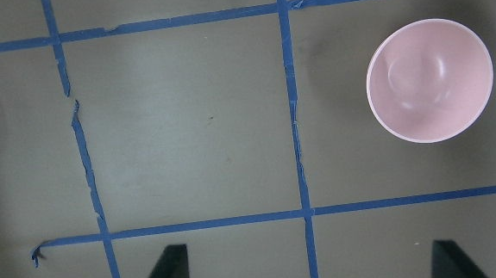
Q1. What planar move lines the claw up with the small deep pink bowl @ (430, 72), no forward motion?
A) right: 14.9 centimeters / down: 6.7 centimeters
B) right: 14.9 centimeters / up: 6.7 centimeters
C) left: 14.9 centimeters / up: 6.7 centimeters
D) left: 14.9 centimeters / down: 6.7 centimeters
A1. B) right: 14.9 centimeters / up: 6.7 centimeters

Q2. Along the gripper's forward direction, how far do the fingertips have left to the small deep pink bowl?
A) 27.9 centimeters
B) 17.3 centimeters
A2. A) 27.9 centimeters

